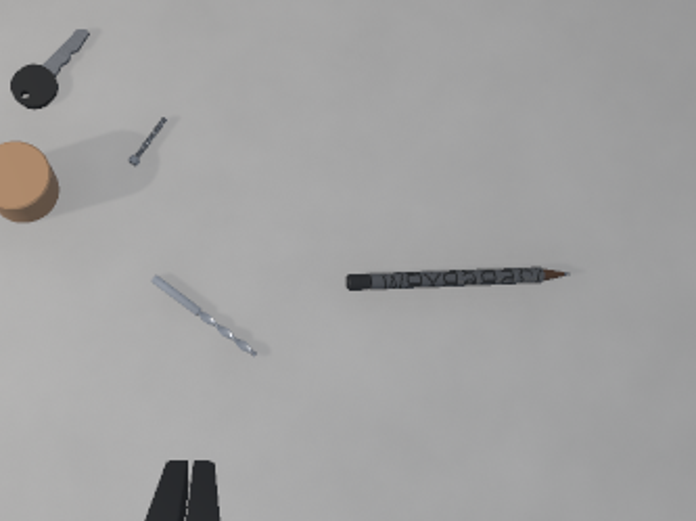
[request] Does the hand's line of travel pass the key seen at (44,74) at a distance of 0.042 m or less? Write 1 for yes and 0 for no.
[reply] 0
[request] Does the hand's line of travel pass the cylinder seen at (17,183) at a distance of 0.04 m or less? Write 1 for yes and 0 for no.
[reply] 0
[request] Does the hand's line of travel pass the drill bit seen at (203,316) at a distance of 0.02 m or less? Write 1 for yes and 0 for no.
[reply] 0
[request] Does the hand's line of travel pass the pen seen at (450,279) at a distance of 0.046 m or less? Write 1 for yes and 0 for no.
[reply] 0
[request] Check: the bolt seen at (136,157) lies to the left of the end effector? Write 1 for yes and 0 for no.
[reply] 1
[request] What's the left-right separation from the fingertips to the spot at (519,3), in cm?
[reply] 15.6 cm right to line up with the spot at (519,3).
